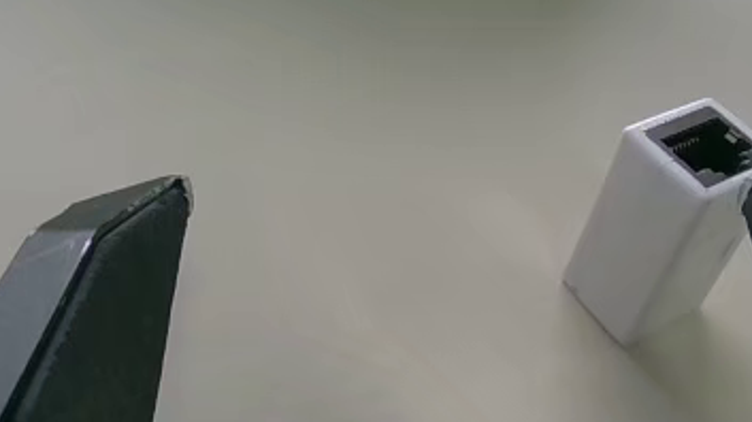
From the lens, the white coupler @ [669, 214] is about 4.7 in away.
